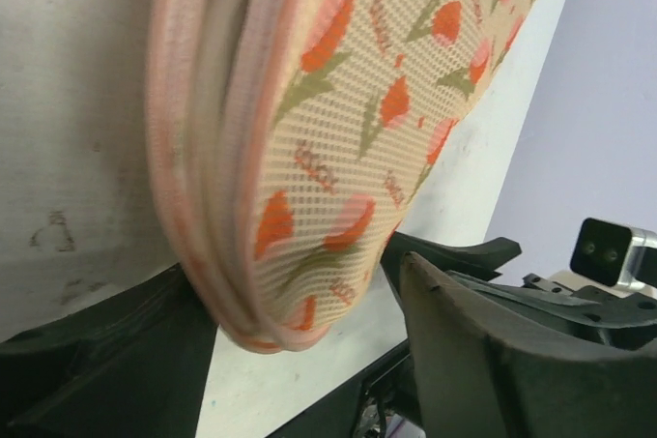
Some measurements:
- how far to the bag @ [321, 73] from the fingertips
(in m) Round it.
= 0.06
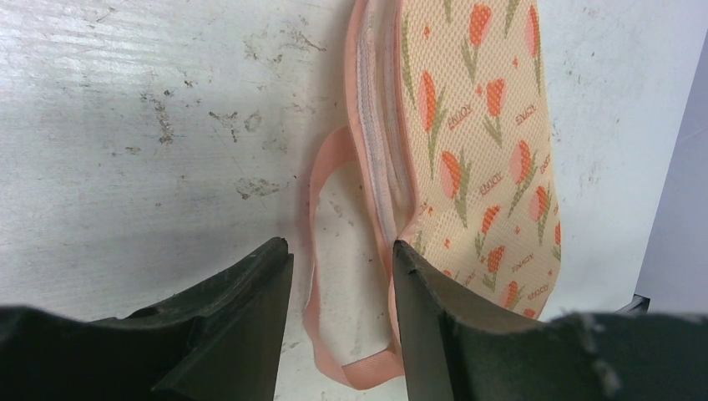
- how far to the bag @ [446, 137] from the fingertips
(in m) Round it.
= 0.10
